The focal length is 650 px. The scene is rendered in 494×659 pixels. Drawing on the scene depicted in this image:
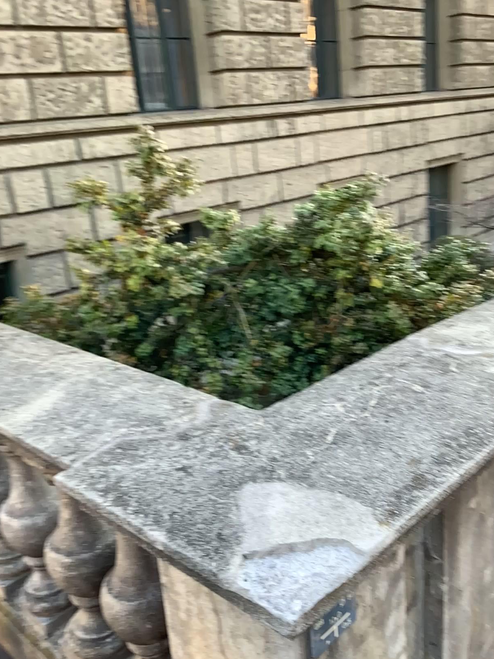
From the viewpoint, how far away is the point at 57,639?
1.91 metres

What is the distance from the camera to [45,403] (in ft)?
4.52

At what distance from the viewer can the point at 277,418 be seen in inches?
47.4

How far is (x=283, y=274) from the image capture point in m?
3.00

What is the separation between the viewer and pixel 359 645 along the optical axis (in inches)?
42.6

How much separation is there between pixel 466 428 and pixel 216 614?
53 cm

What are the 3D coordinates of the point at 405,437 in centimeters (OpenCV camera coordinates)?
(27, 18, 110)

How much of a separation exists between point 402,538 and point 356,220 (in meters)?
1.78

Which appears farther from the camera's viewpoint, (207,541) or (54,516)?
(54,516)

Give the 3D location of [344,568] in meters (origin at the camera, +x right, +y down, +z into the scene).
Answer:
(0.13, 0.31, 0.83)

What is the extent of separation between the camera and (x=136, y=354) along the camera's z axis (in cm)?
279

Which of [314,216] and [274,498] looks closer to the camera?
[274,498]

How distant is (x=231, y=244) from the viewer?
3.02 metres

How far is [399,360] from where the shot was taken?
1.42m

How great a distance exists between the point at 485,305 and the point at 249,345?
1.20 meters

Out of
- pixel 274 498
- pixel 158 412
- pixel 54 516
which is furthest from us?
pixel 54 516

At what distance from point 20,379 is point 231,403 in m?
0.53

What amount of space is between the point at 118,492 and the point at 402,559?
1.75 ft

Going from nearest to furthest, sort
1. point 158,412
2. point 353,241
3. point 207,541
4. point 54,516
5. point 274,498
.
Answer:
point 207,541, point 274,498, point 158,412, point 54,516, point 353,241

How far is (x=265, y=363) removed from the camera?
2828 mm

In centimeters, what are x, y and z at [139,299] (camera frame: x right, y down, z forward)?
(-46, -13, 283)

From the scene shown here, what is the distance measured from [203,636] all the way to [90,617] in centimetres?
86
